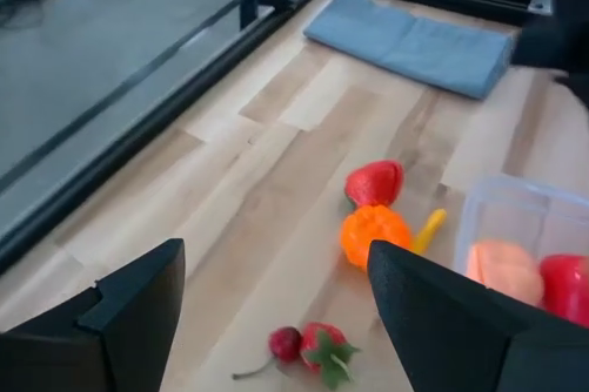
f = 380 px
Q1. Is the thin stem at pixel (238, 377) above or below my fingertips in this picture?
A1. below

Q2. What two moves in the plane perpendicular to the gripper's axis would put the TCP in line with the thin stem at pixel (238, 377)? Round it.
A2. 1 cm to the left, 16 cm down

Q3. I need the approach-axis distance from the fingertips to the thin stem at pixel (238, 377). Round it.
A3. 11 cm

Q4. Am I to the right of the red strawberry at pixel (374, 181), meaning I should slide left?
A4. no

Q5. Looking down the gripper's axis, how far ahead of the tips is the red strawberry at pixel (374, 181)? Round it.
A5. 20 cm

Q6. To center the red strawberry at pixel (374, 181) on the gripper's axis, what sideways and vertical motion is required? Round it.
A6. 10 cm to the right, 5 cm down

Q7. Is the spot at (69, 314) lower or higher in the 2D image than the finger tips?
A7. lower

